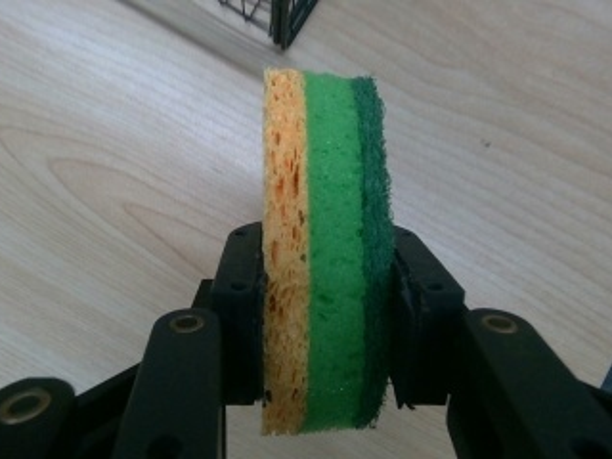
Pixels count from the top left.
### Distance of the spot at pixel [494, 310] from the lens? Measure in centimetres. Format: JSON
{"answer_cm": 8}

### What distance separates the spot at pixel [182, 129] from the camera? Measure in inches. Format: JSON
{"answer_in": 7}

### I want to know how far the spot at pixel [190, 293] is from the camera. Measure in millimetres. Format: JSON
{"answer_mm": 181}

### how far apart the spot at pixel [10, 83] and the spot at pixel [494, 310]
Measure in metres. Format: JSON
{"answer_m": 0.21}

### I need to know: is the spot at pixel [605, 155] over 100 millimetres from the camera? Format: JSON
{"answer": true}

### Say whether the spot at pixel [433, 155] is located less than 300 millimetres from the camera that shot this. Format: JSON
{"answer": true}

